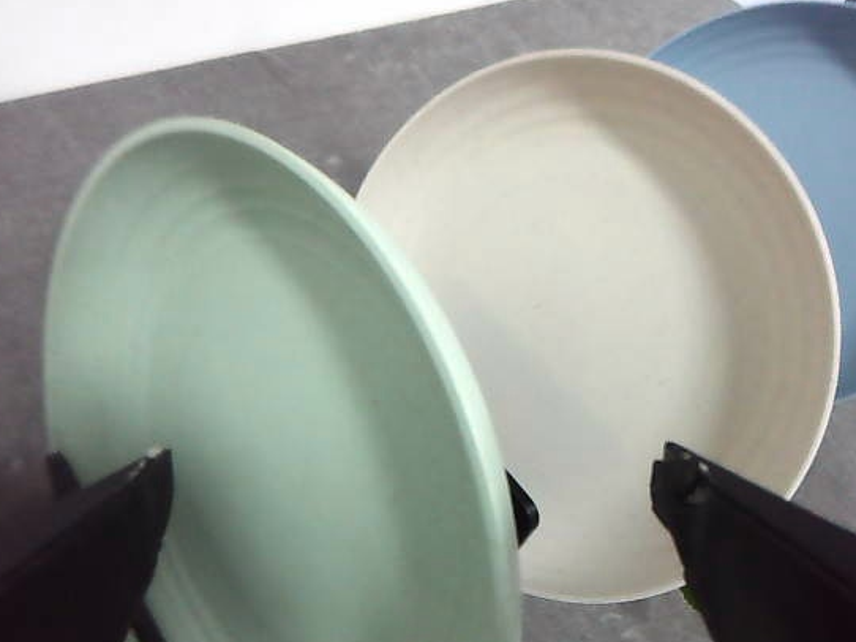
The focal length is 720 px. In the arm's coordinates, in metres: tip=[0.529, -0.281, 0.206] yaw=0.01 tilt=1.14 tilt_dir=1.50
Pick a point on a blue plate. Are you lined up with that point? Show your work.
Blue plate: pixel (818, 71)
Spot straight below the gripper: (364, 640)
Error right in the picture ≈ 0.200 m
Error up in the picture ≈ 0.255 m
Picture right, in the arm's axes = (cos(yaw), sin(yaw)) = (cos(0.01), sin(0.01)) = (1.000, 0.010)
Picture up, in the arm's axes = (-sin(yaw), cos(yaw)) = (-0.010, 1.000)
Move = error right × picture right + error up × picture up = 0.200 × (1.000, 0.010) + 0.255 × (-0.010, 1.000) = (0.197, 0.257) m
Target = tip + move = (0.529, -0.281) + (0.197, 0.257) = (0.726, -0.024) m
Distance to move = √(0.197² + 0.257²) = 0.324 m
Lined up (within 0.02 m)? 0.324 ≥ 0.02, so no
